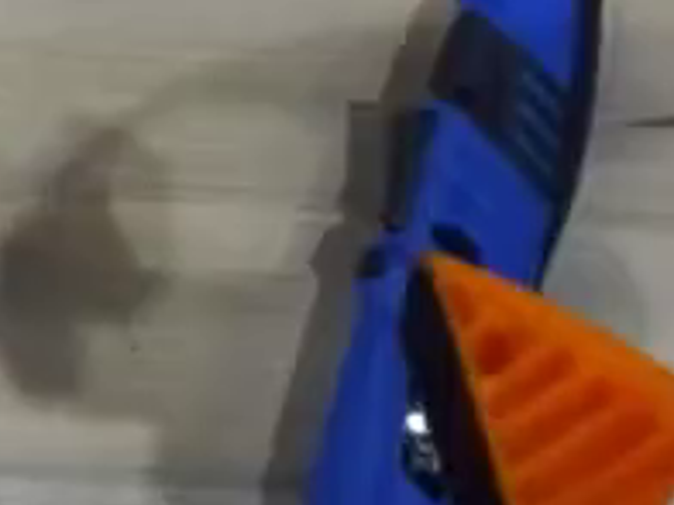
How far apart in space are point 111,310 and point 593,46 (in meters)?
0.158

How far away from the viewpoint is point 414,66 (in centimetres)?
39.1

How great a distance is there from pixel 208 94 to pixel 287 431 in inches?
4.21

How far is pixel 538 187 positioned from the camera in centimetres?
36.1

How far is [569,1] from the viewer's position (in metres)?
0.359

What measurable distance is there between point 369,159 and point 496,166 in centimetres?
4.7

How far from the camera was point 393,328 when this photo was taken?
35.5cm

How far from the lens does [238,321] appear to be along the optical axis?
0.390 meters

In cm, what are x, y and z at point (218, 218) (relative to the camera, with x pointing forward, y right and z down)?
(38.7, -3.7, -1.1)

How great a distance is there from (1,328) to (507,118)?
16.2cm

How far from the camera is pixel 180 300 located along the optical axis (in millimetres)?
387

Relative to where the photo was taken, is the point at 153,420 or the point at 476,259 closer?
the point at 476,259

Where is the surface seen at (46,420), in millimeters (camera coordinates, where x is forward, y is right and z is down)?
(385, -90, 53)

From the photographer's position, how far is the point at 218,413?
39.2 centimetres

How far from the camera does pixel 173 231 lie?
15.17 inches

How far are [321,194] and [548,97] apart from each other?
0.073m

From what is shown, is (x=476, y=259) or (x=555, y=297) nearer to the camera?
(x=476, y=259)

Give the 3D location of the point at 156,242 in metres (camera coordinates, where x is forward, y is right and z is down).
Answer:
(0.385, -0.056, -0.003)

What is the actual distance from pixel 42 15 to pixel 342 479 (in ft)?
0.538

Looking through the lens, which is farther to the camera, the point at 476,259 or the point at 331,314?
the point at 331,314

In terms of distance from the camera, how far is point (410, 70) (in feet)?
1.284
